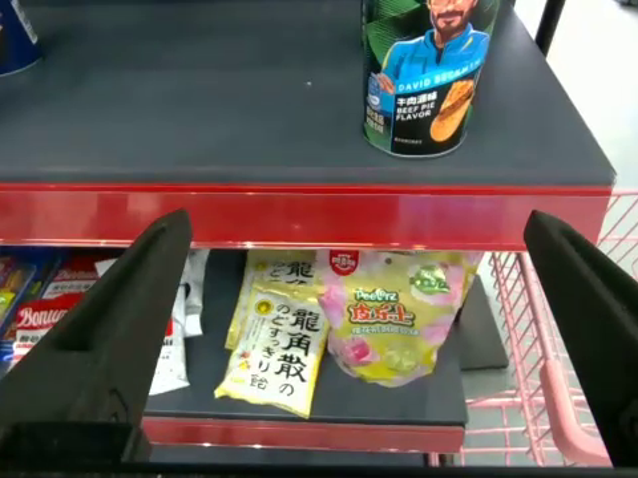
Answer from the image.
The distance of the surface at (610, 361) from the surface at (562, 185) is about 18.4 centimetres.
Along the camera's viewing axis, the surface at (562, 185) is 24.3 centimetres out.
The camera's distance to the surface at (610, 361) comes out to 8.6 centimetres.
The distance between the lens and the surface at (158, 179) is 25.7 centimetres.
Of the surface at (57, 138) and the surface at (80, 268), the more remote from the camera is the surface at (80, 268).
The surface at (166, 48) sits 37.9 centimetres from the camera.
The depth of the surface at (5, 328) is 65.0 centimetres.
